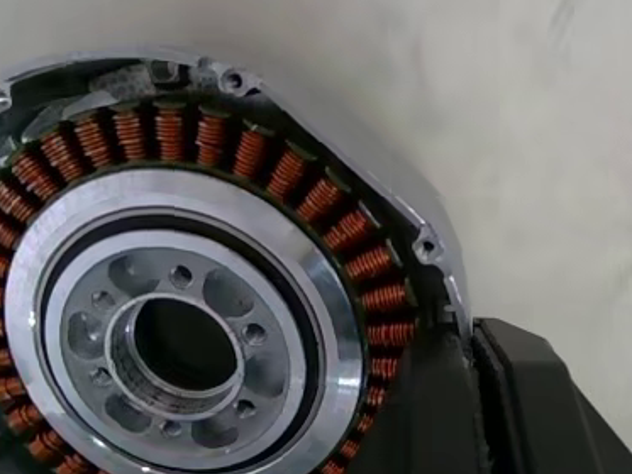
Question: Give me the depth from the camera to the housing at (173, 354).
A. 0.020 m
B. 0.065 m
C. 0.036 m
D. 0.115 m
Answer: D

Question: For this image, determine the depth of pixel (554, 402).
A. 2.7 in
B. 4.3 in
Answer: A

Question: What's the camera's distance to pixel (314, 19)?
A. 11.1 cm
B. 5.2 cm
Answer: A

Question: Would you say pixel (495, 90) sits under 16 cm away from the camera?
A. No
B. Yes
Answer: B

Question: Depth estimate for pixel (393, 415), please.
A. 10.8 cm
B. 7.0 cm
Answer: B

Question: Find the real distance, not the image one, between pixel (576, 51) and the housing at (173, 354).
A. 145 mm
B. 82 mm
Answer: B

